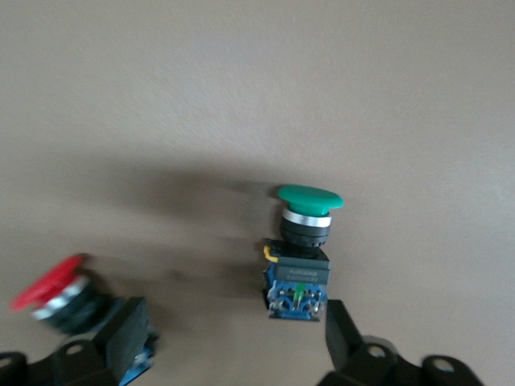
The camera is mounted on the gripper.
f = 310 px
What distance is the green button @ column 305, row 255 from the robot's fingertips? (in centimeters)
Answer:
5 centimeters
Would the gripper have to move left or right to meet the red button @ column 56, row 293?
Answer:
left
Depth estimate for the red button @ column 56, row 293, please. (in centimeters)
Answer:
17 centimeters
